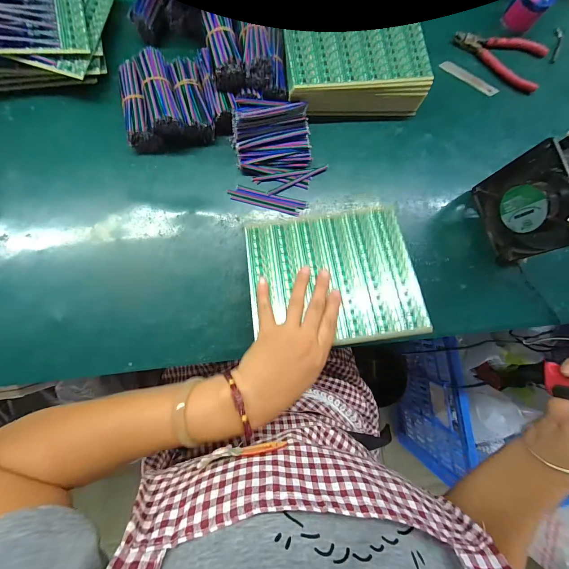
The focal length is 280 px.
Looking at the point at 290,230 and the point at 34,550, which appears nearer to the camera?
the point at 34,550

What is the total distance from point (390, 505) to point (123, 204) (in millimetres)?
432

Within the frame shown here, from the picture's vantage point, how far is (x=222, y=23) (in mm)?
348

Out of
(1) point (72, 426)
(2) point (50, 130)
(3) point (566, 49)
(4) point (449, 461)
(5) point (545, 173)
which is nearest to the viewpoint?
(1) point (72, 426)

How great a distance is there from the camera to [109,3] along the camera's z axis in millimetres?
380

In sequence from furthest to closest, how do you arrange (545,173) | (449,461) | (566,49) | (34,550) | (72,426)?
1. (449,461)
2. (566,49)
3. (545,173)
4. (72,426)
5. (34,550)

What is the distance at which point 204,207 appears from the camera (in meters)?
0.381

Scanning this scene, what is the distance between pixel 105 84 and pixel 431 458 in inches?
44.11

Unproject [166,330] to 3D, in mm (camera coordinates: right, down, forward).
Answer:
(-146, 57, 348)

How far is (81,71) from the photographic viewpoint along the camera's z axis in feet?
1.172

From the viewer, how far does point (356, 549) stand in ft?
0.598

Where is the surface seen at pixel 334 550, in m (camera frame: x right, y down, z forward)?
(0.033, 0.173, 0.183)

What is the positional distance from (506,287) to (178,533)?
1.552 ft

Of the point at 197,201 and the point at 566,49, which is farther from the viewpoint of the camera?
the point at 566,49

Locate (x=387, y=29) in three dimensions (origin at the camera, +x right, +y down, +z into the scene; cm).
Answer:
(14.1, -35.0, 38.7)

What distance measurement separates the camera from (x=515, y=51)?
445 mm

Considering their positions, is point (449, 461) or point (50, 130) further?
point (449, 461)

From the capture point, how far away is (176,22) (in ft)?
1.305

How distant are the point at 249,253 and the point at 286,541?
10.65 inches

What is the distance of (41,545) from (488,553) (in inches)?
11.96

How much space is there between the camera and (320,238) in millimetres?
354

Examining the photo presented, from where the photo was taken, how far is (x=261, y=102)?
1.241 feet

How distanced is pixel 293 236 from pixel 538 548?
124.7 centimetres
